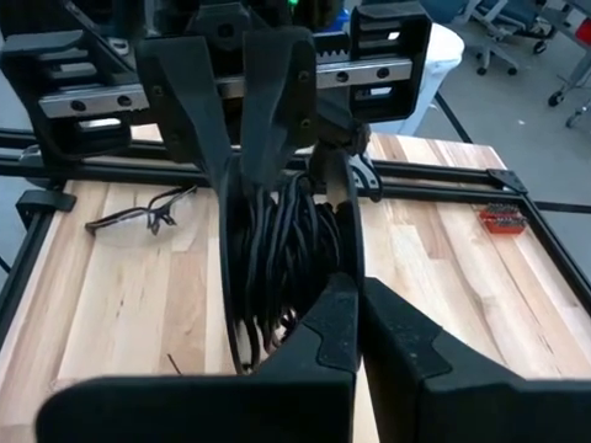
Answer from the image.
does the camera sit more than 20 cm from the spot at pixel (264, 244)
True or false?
False

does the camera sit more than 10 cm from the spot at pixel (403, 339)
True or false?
False

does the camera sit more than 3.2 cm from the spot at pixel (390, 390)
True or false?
True

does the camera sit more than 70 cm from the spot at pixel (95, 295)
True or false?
False

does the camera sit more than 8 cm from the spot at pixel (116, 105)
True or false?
True

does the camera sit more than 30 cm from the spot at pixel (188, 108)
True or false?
False

